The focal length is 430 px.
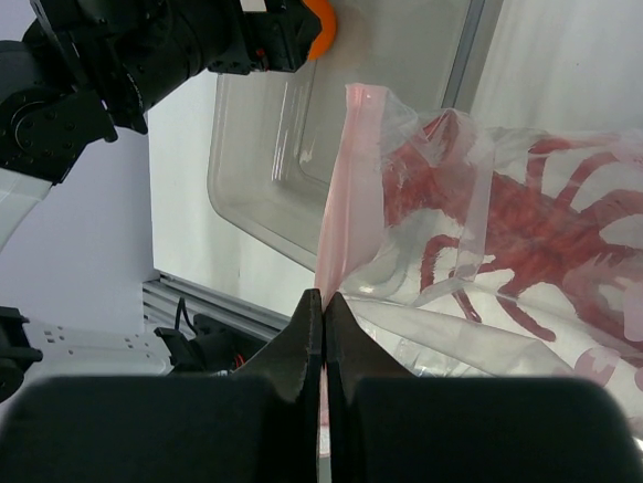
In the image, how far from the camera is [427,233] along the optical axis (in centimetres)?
29.8

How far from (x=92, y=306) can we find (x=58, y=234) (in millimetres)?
155

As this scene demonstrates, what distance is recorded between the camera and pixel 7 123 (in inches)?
10.15

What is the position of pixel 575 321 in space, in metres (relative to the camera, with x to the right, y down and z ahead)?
(0.178, 0.056, 0.297)

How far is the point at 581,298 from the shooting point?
11.73 inches

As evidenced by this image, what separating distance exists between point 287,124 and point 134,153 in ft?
1.421

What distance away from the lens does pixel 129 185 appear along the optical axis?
0.858 m

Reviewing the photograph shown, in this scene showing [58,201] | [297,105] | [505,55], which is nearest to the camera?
[505,55]

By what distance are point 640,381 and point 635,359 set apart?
0.015 meters

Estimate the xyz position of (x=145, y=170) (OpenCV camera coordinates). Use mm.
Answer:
(-355, -143, 876)

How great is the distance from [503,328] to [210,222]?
52.2 centimetres

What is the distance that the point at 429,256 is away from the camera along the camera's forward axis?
30.4cm

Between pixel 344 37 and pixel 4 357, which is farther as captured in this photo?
pixel 344 37

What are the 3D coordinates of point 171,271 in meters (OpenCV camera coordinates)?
(-0.285, 0.057, 0.829)

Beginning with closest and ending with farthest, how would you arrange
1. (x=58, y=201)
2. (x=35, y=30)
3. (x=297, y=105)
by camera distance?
1. (x=35, y=30)
2. (x=297, y=105)
3. (x=58, y=201)

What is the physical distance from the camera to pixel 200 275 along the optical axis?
759mm

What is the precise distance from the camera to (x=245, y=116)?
1.802 feet

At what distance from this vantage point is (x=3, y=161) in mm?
273

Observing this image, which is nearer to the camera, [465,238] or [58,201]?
[465,238]

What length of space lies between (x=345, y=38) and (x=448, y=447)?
522 mm

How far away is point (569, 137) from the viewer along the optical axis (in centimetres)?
33.8

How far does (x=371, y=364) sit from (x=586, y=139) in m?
0.332

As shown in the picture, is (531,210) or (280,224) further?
(280,224)
